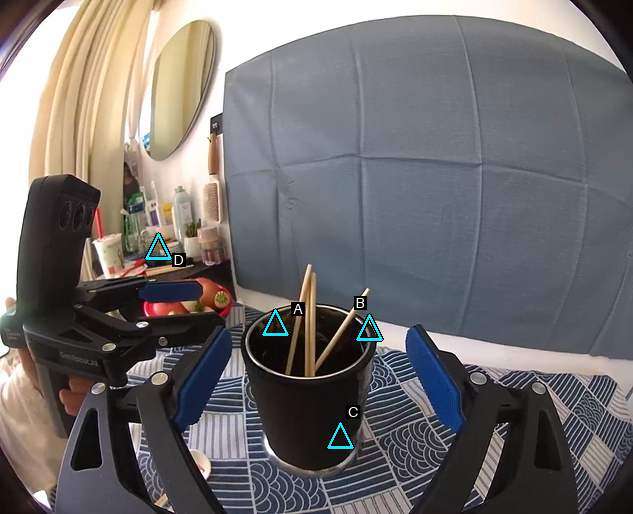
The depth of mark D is seventy centimetres.
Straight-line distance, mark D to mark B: seventy-seven centimetres.
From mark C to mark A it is twelve centimetres.
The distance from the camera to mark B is nineteen centimetres.
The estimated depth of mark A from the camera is twenty-two centimetres.
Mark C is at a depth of seventeen centimetres.
